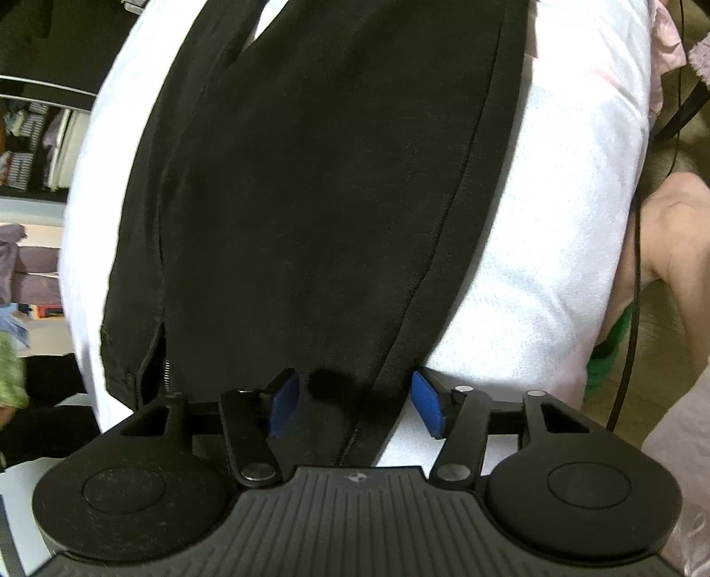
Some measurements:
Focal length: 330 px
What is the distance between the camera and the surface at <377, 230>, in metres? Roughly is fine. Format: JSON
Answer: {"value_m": 0.15}
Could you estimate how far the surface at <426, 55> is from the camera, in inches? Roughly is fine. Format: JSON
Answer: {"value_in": 5}
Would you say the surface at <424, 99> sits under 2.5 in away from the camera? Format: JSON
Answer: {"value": false}
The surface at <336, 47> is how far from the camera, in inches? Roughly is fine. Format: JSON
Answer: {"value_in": 6}
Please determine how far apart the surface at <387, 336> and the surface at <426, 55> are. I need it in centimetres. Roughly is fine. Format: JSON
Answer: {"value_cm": 14}
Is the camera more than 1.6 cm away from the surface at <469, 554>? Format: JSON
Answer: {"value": true}
